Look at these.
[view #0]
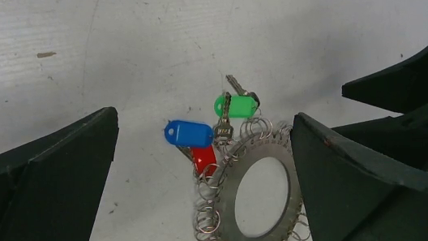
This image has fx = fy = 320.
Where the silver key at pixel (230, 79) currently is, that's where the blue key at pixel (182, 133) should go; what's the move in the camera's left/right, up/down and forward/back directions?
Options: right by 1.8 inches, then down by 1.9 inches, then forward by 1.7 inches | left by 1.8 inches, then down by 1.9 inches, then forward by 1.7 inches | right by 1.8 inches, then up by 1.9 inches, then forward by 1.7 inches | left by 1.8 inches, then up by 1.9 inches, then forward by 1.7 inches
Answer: right by 1.8 inches, then up by 1.9 inches, then forward by 1.7 inches
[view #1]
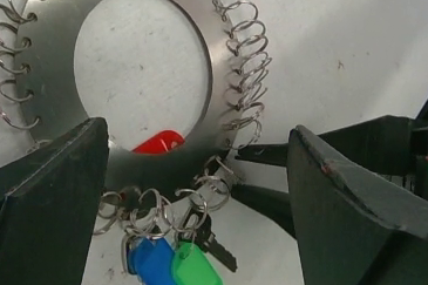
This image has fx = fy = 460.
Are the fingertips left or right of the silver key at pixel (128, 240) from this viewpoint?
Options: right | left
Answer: right
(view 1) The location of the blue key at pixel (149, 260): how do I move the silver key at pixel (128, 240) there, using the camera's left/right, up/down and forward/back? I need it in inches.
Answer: right by 0.4 inches, then down by 0.4 inches, then forward by 0.0 inches
